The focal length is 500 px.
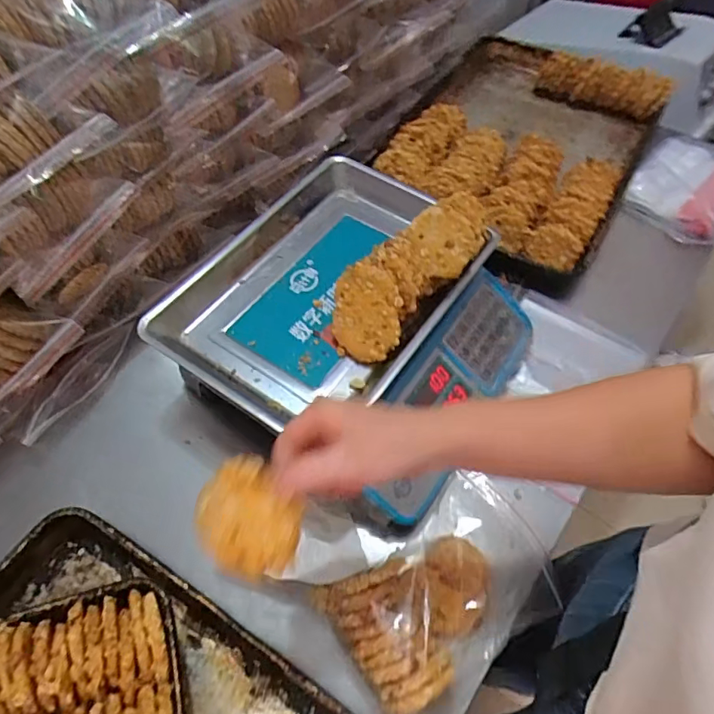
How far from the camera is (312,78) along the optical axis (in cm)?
74.8

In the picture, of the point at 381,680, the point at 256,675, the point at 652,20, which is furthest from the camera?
the point at 652,20

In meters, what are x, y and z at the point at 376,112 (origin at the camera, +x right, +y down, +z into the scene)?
(0.033, -0.423, 0.863)

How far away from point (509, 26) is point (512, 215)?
673 mm

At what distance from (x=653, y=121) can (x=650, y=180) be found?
19.8 cm

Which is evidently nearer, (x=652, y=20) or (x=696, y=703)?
(x=696, y=703)

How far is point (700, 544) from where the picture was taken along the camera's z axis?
9.74 inches

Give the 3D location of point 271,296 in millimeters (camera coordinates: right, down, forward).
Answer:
(-102, -72, 594)

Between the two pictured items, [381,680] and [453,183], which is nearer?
[381,680]

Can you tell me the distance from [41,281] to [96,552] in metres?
0.319

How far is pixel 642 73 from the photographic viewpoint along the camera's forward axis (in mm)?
944

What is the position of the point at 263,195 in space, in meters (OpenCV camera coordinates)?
(-0.147, -0.252, 0.781)

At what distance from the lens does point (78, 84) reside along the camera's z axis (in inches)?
20.35

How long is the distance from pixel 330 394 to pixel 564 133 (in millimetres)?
750

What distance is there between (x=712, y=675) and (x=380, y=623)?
0.980 ft

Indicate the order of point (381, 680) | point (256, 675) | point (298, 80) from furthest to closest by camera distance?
1. point (298, 80)
2. point (256, 675)
3. point (381, 680)

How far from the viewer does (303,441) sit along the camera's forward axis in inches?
14.00

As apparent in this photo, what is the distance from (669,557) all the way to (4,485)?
670mm

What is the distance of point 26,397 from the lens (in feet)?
1.959

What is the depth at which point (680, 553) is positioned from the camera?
0.257 m

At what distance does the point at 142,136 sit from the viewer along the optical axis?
0.608 m

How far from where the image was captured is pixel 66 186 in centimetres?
56.7

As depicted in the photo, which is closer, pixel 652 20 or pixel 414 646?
pixel 414 646
